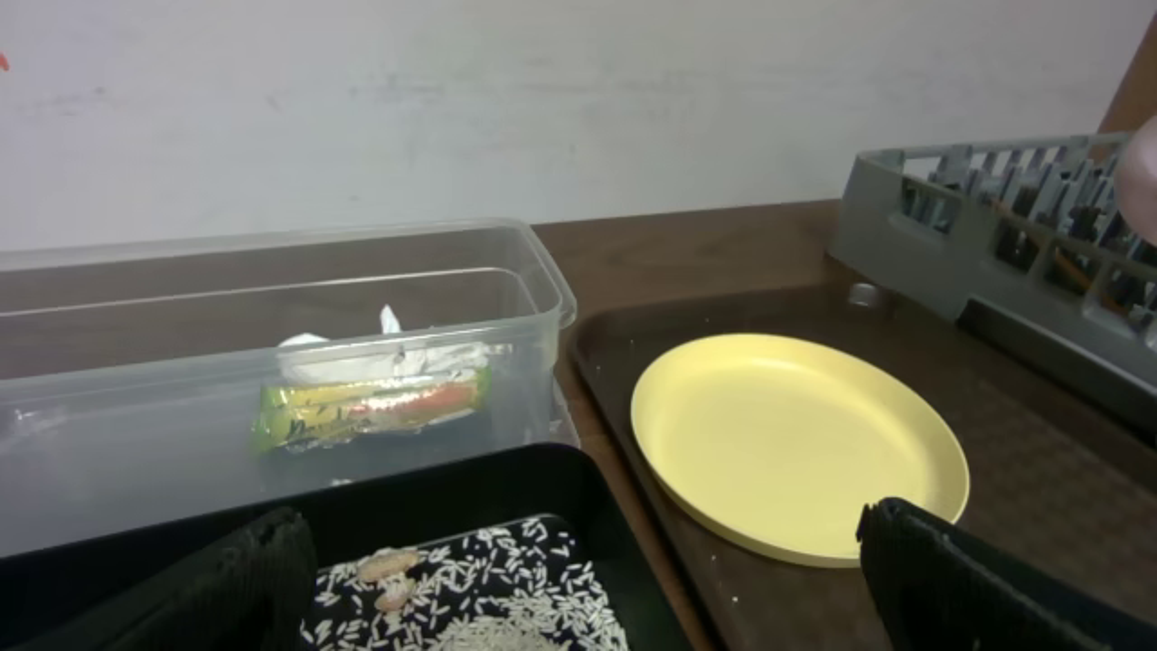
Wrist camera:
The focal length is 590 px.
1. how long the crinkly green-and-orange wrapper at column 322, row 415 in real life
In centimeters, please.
9.7 cm
